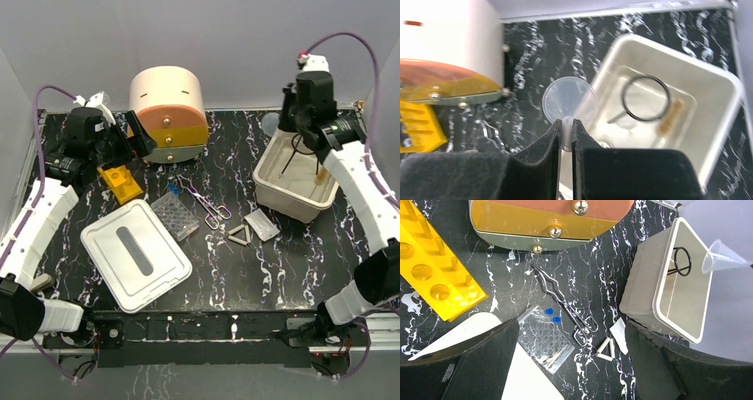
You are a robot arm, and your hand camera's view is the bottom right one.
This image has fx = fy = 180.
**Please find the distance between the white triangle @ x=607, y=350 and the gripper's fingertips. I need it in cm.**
37.9 centimeters

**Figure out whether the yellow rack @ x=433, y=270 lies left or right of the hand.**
Left

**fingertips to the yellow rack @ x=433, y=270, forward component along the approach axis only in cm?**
10.1 centimeters

